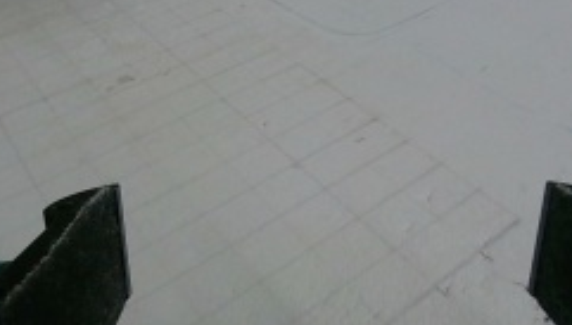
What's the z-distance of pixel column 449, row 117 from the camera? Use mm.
245 millimeters.

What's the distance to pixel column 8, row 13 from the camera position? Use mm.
328 millimeters.

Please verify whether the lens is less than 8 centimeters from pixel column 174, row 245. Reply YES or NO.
NO.

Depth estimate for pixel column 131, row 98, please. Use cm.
26.1 centimeters.

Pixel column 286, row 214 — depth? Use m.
0.204 meters.

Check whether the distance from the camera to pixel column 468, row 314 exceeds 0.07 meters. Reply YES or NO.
YES.

